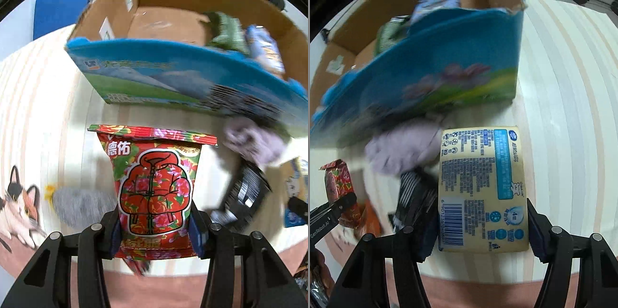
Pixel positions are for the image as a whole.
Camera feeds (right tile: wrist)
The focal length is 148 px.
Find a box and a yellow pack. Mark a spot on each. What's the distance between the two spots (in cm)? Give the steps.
Box: at (425, 79), depth ≈ 7.6 cm
Yellow pack: at (483, 191), depth ≈ 9.0 cm
Difference in the image plane ≈ 7.8 cm
Depth difference = 9.0 - 7.6 = 1.4 cm
Distance = sqrt(difference in the image plane^2 + depth difference^2) = sqrt(7.8^2 + 1.4^2) = 7.9 cm
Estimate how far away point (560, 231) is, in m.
0.07
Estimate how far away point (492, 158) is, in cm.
9.5
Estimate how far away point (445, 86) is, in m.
0.09
